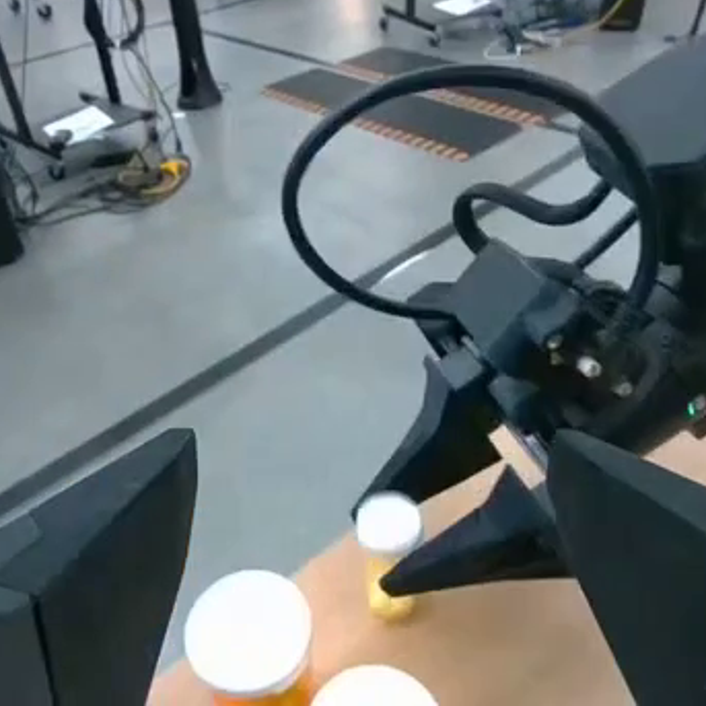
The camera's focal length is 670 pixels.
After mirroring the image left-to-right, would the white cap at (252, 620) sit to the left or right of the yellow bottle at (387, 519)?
Right.
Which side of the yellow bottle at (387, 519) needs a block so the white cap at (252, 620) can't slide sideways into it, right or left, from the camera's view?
Left.
